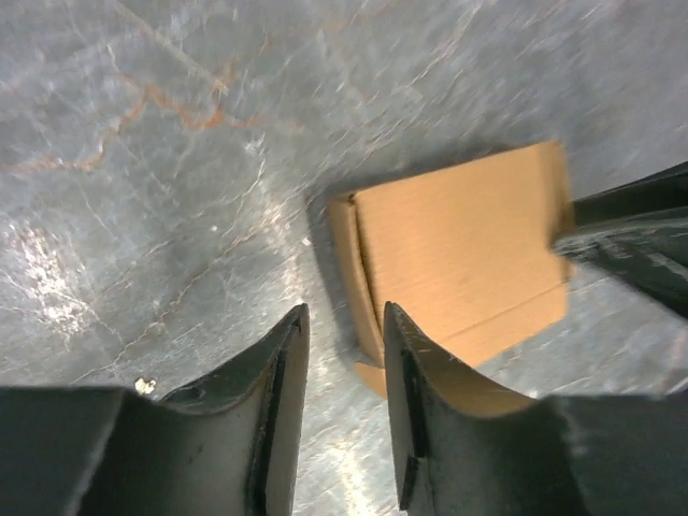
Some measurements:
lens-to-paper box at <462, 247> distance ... 20.7 centimeters
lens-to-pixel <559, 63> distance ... 25.5 centimeters
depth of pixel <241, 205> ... 18.5 centimeters
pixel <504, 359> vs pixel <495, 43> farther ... Pixel <504, 359>
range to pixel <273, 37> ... 18.0 centimeters
